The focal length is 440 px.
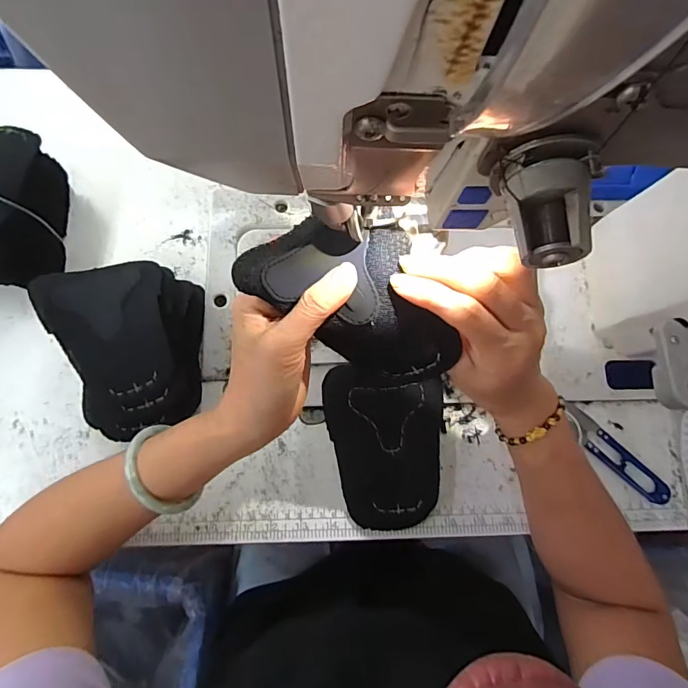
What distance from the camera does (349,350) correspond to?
28.0 cm

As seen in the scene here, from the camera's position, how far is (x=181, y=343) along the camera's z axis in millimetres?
378

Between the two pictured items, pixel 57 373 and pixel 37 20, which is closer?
pixel 37 20

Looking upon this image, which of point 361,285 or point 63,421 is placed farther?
point 63,421

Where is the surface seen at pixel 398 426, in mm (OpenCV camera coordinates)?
(48, 73, 391)

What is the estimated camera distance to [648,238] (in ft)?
1.24

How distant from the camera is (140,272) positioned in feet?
1.27

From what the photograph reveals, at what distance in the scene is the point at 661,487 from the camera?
391 mm

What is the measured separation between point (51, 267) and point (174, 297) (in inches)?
6.12

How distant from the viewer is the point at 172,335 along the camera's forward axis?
372mm

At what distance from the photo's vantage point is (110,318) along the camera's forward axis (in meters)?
0.37

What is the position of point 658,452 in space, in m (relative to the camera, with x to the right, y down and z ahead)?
(0.291, 0.101, 0.410)

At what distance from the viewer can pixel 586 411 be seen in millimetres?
421

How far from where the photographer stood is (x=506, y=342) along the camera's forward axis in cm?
23.8

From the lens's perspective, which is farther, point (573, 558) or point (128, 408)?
point (128, 408)

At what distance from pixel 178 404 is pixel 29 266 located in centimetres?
20.1

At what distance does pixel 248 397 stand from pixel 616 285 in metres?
0.36

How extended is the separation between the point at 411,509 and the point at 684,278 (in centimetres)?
28.3

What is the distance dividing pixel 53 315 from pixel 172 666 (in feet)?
1.34

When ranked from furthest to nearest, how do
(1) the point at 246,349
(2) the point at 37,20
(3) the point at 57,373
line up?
(3) the point at 57,373
(1) the point at 246,349
(2) the point at 37,20

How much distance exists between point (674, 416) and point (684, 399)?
10.4cm

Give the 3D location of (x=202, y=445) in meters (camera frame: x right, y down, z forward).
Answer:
(-0.086, 0.062, 0.269)

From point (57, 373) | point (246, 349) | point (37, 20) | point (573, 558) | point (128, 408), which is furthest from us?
point (57, 373)
